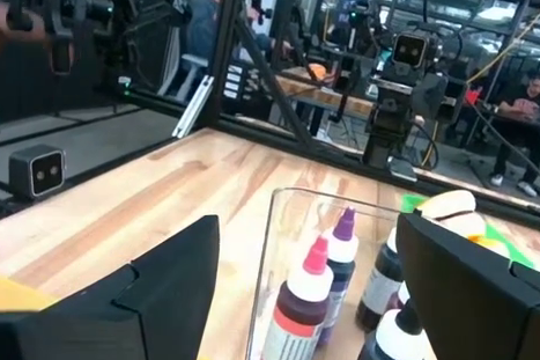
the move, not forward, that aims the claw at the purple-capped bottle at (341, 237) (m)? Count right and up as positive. [+0.034, -0.091]
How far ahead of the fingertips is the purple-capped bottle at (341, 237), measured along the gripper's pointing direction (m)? 0.151
